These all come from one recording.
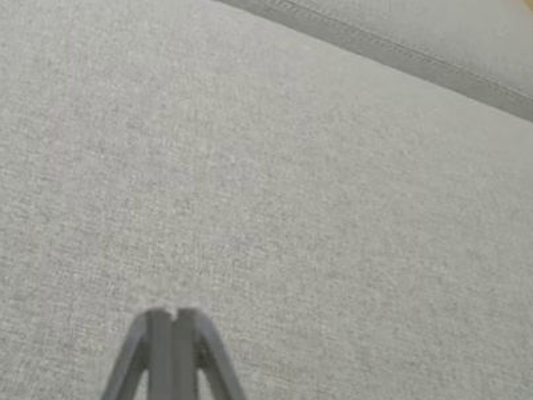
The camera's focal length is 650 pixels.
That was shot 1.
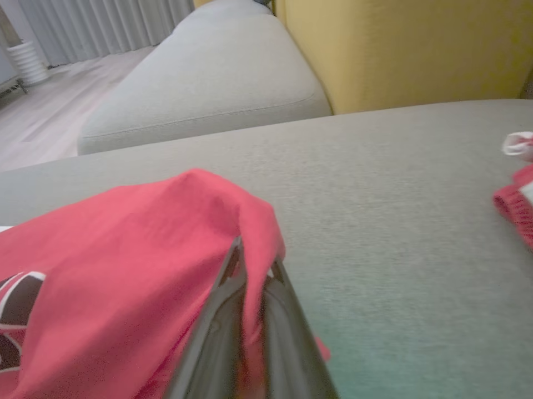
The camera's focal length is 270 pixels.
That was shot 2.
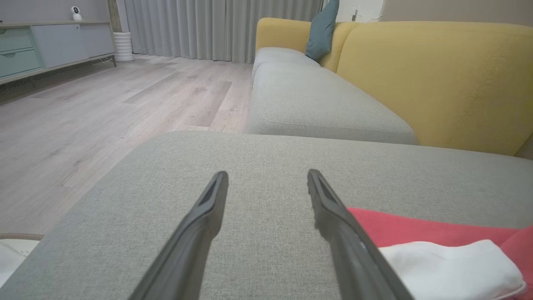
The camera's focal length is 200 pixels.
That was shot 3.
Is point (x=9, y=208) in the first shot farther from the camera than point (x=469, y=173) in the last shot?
nope
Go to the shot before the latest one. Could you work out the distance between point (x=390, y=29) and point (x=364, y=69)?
~0.065 m
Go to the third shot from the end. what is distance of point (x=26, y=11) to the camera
~0.328 m
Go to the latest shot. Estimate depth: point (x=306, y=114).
~0.655 m
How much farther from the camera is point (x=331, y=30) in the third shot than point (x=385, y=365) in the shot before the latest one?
1.474 m
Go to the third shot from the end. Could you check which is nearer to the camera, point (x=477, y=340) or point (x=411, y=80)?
point (x=477, y=340)
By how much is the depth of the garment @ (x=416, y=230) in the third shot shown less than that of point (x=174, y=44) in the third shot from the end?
0.128 m
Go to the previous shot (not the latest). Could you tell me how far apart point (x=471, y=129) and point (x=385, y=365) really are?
~0.283 m
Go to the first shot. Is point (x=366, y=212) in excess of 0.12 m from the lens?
yep
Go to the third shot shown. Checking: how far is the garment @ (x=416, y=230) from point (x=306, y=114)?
~0.481 m
